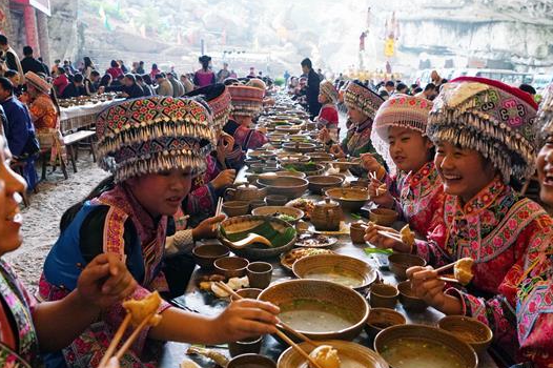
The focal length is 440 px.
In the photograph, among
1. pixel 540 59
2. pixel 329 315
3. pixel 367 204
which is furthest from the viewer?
pixel 540 59

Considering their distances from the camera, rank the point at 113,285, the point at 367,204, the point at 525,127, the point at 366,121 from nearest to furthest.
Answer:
the point at 113,285, the point at 525,127, the point at 367,204, the point at 366,121

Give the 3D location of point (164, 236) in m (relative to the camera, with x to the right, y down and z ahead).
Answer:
(-0.74, 0.35, 2.90)

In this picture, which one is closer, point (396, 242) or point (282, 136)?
point (396, 242)

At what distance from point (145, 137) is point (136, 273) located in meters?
0.79

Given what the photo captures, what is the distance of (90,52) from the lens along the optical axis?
48.9m

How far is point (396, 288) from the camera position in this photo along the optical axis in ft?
8.08

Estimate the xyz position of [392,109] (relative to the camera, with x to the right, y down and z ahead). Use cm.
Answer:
(107, -67, 413)

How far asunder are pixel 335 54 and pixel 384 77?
52.0 m

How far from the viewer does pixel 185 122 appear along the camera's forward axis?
2662mm

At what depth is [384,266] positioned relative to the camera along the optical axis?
9.80ft

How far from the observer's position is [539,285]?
208cm

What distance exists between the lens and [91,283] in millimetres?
1887

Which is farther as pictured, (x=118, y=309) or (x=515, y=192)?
(x=515, y=192)

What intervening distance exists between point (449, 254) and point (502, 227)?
51cm

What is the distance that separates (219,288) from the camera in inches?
92.7

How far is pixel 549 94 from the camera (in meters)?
2.16

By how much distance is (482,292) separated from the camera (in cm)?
291

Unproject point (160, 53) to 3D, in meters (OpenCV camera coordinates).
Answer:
(-15.14, -16.80, 59.03)

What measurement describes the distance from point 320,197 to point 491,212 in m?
2.17

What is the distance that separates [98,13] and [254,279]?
244 feet

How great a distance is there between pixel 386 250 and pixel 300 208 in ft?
4.14

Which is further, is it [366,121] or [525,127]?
[366,121]
